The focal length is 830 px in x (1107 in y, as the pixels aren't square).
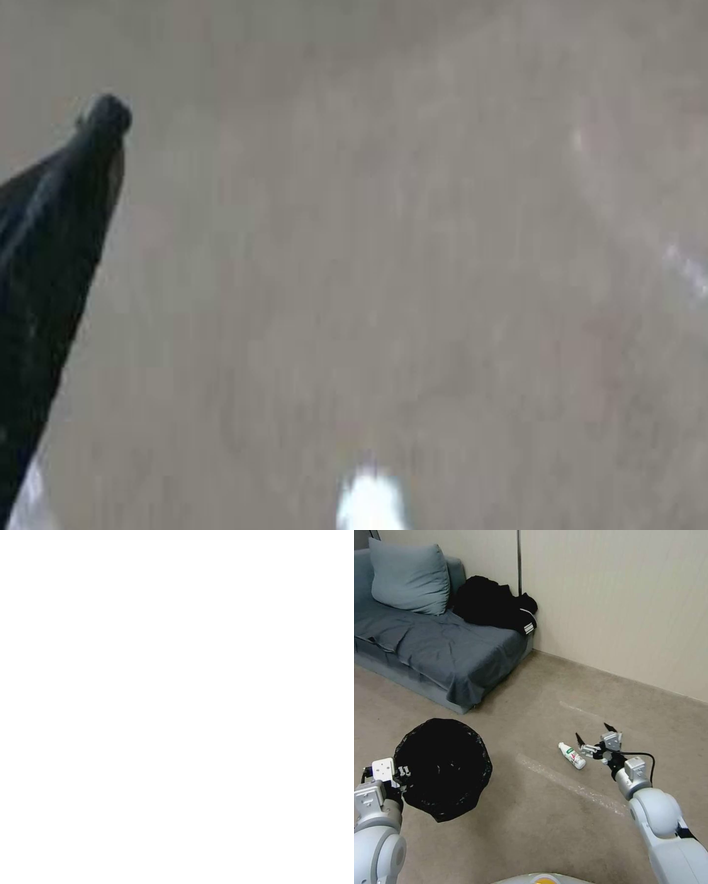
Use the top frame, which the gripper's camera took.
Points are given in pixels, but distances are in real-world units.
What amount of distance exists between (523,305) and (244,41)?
0.228 meters

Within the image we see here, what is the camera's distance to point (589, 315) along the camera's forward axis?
0.442 meters

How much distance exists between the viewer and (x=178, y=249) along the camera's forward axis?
439mm

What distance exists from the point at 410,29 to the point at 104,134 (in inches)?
18.48

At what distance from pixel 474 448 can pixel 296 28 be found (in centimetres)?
26.6

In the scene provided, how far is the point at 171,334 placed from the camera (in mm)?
408

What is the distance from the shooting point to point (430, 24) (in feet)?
1.884

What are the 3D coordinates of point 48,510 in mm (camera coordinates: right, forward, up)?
(-123, 356, -74)

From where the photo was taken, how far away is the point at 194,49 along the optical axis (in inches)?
20.93

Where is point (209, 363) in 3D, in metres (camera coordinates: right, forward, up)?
(-0.067, 0.402, -0.034)

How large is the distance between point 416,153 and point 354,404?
14.6 cm

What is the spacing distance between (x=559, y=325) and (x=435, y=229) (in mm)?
80

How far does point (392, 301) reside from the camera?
1.419ft

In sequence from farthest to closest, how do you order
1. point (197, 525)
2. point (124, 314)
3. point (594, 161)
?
point (594, 161), point (124, 314), point (197, 525)

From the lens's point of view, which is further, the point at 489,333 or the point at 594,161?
the point at 594,161

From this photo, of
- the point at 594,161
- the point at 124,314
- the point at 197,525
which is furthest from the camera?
the point at 594,161

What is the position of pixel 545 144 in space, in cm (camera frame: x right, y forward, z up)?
(12.1, 51.6, 5.7)

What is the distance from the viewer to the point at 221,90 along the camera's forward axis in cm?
51.3

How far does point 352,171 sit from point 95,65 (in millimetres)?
167

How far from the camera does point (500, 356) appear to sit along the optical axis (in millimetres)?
421

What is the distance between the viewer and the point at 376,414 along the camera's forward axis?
39.5cm

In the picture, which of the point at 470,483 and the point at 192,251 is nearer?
the point at 470,483

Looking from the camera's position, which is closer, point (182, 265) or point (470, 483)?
point (470, 483)
